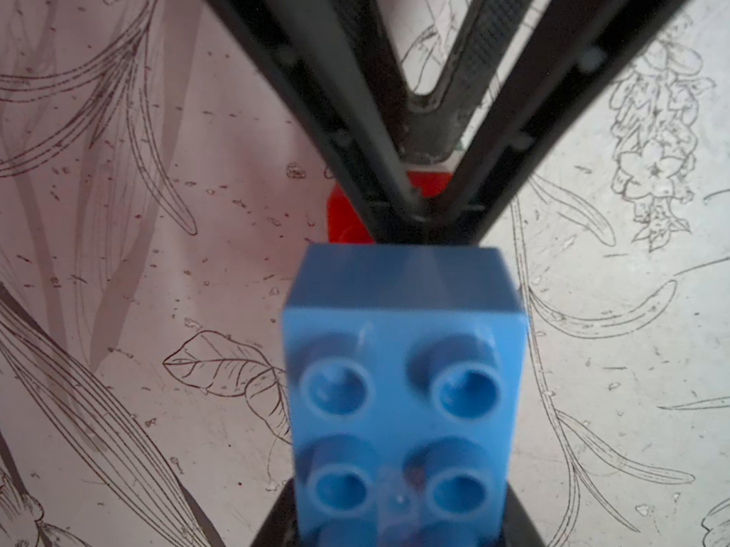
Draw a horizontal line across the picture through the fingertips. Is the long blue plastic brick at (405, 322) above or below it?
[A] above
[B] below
[A] above
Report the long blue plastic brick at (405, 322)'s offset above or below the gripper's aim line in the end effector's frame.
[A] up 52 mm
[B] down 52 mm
[A] up 52 mm
